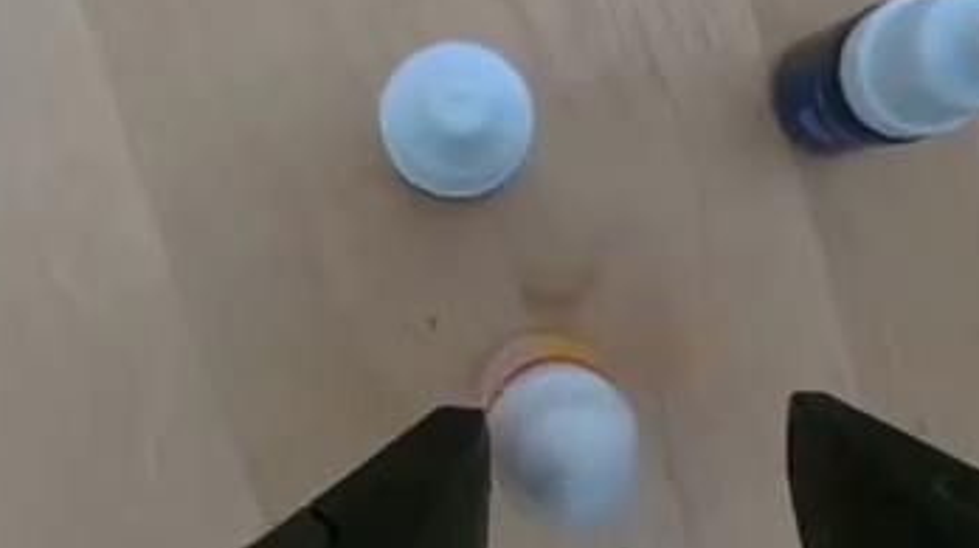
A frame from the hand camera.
Query: Which direction, right or left, would you tug the dark bottle at (904,66) to get it farther from the middle of the image?
Result: Right
Query: If x runs from the photo's left edge rightward, is the orange bottle at (561,431)'s x minus the dark bottle at (904,66)'s x negative?
Result: Yes
Query: Scanning upward from the bottom edge of the image, which of the white-capped bottle at (457,119) or the orange bottle at (561,431) do you hit last?
Result: The white-capped bottle
